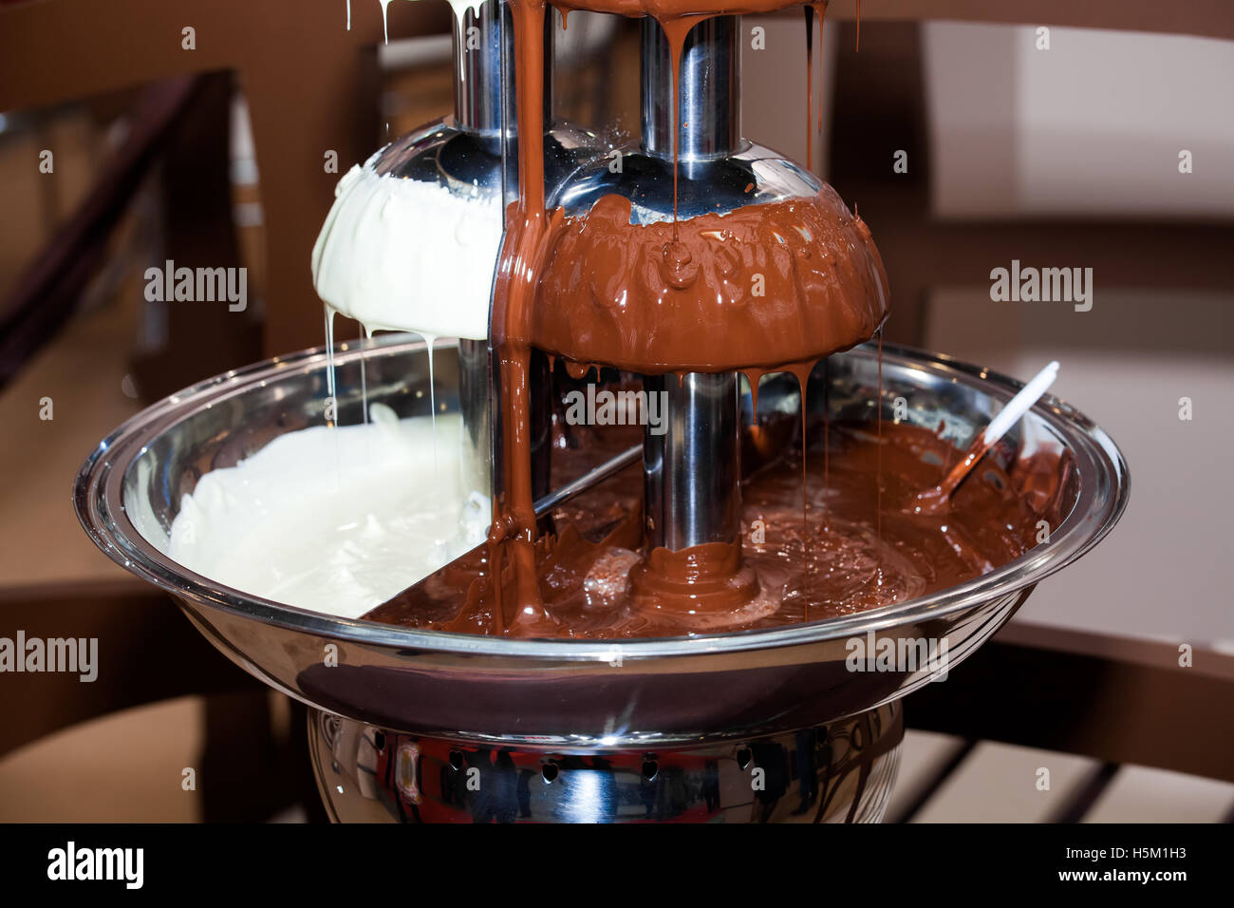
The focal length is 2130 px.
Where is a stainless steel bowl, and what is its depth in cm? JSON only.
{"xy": [570, 670], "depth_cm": 79.6}
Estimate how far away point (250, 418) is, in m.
1.06
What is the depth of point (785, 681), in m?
0.82
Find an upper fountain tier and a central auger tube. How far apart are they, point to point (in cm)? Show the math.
Upper fountain tier: at (708, 286), depth ≈ 82.6 cm
Central auger tube: at (694, 398), depth ≈ 90.4 cm
Gap in the image plane ≈ 4.2 cm
Depth gap = 90.4 − 82.6 = 7.8 cm
Total distance = √(gap in the image plane² + depth gap²) = √(4.2² + 7.8²) = 8.9 cm
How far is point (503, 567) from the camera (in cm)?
93.2
